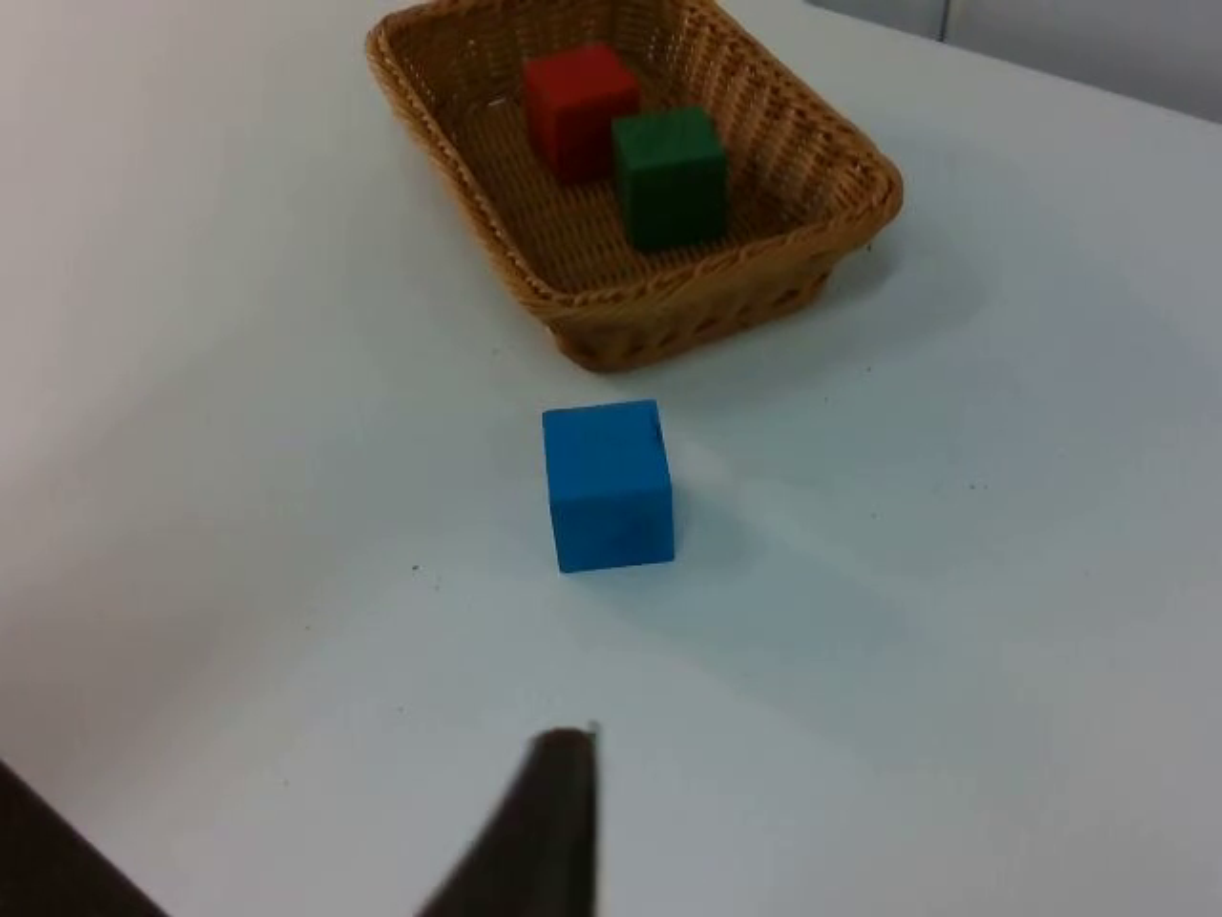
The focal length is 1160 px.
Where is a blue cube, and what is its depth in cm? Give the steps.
Pixel: (608, 484)
Endpoints: (601, 406), (618, 566)
Size in pixels = √((618 - 601)² + (566 - 406)²) = 161 px
Physical size ≈ 6.7 cm
Distance from the camera = focal length · physical size / size in pixels = 1160 · 6.7 / 161 = 48.3 cm
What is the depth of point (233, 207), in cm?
66.9
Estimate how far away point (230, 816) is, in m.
0.421
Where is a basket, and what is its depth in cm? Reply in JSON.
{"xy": [632, 314], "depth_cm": 50.6}
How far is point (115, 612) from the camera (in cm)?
48.3
